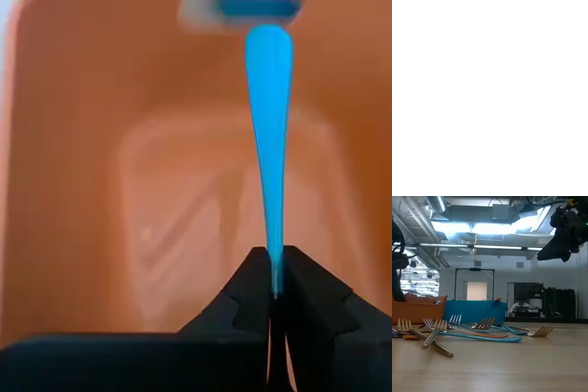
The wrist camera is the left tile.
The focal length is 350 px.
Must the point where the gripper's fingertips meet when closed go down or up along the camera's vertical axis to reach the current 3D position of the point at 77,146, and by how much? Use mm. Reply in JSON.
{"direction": "up", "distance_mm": 39}

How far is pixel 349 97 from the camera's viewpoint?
0.520ft

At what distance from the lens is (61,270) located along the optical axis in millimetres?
120

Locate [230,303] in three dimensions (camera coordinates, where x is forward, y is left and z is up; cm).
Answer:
(6.8, -0.7, -2.1)

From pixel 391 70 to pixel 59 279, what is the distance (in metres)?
0.15

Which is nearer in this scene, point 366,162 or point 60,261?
point 60,261

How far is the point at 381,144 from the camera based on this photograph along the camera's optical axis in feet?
0.49

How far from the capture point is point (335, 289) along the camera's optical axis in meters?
0.07

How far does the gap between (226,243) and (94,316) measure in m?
0.06

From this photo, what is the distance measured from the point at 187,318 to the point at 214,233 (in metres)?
0.04

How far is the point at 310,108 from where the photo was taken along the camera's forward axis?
0.17m

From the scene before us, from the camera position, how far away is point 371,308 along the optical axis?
6.4cm

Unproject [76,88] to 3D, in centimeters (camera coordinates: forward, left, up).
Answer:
(13.4, 4.3, 3.9)

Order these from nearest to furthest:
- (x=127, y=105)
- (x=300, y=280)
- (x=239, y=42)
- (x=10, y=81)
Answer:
(x=300, y=280) → (x=10, y=81) → (x=239, y=42) → (x=127, y=105)

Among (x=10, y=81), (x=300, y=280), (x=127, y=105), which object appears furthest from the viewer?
(x=127, y=105)

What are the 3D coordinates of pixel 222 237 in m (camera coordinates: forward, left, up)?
(0.161, -0.013, -0.019)

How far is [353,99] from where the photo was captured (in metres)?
0.16

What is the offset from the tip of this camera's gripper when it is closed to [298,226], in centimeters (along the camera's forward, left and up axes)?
(5.8, -2.6, 0.6)

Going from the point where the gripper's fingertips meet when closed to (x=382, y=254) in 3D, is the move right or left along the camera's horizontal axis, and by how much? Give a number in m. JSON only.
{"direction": "right", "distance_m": 0.061}

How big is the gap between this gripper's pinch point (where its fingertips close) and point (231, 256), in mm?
53

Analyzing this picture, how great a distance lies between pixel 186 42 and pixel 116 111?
4.3 centimetres

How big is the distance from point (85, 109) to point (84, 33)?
0.093 ft

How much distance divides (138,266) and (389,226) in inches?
4.34

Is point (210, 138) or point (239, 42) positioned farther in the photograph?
point (210, 138)

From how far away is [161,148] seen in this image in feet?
0.57

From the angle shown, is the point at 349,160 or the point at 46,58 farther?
the point at 349,160

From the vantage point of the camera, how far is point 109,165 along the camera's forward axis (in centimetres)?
16.3
